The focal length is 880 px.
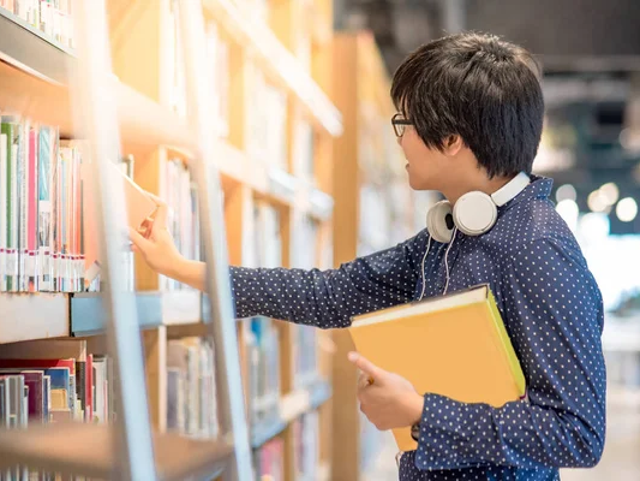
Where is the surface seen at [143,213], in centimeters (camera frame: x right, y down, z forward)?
(-32, -5, 160)

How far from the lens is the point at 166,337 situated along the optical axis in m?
2.22

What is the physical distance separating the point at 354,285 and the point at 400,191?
5.67 metres

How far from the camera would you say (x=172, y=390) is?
2107 mm

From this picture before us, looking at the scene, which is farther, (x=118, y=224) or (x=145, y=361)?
(x=145, y=361)

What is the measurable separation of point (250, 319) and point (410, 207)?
5402 mm

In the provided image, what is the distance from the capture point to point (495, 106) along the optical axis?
4.77 feet

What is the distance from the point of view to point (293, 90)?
3.36 metres

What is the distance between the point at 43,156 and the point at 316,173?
292 cm

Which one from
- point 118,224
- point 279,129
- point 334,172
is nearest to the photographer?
point 118,224

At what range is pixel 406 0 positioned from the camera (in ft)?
22.9

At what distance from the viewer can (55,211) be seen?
143 cm

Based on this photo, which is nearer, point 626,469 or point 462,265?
point 462,265

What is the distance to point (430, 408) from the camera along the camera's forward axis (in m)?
1.32

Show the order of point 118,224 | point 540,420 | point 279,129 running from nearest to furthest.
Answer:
point 118,224, point 540,420, point 279,129

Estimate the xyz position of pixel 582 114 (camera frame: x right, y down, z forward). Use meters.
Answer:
(3.82, -1.82, 12.84)

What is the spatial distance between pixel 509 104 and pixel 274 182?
5.19ft

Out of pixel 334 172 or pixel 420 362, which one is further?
pixel 334 172

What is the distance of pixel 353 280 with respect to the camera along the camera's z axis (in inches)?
68.6

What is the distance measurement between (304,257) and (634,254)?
15.8 meters

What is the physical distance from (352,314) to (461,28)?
6.43 metres

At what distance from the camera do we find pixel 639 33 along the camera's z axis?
6.97m

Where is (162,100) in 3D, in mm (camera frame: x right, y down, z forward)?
(-339, -302, 1907)
